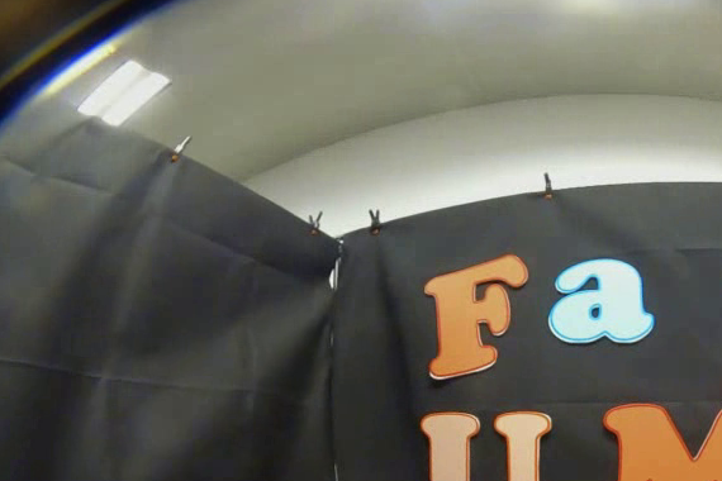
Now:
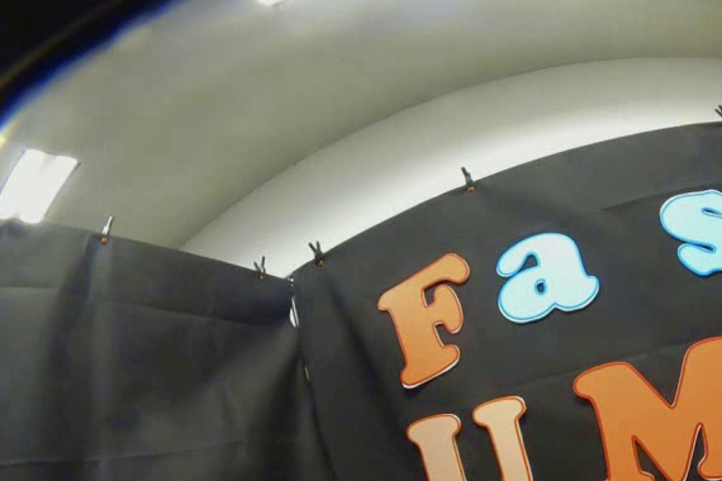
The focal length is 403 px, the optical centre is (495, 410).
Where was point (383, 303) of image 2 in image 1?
[430, 287]
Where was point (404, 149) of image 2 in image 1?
[492, 142]
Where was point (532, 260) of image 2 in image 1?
[593, 282]
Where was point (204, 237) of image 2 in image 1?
[265, 179]
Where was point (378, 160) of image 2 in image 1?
[462, 146]
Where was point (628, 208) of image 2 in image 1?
[701, 255]
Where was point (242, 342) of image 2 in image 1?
[277, 291]
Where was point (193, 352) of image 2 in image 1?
[226, 291]
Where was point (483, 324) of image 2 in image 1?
[528, 334]
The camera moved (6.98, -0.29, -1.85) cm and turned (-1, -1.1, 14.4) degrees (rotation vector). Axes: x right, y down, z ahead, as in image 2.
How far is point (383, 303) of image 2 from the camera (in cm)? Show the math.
In image 1: (430, 287)
Lens distortion: too large to triangulate
Depth by eye ≈ 105.4 cm
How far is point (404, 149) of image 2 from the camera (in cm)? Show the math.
In image 1: (492, 142)
Lens distortion: too large to triangulate
Depth by eye ≈ 124.1 cm
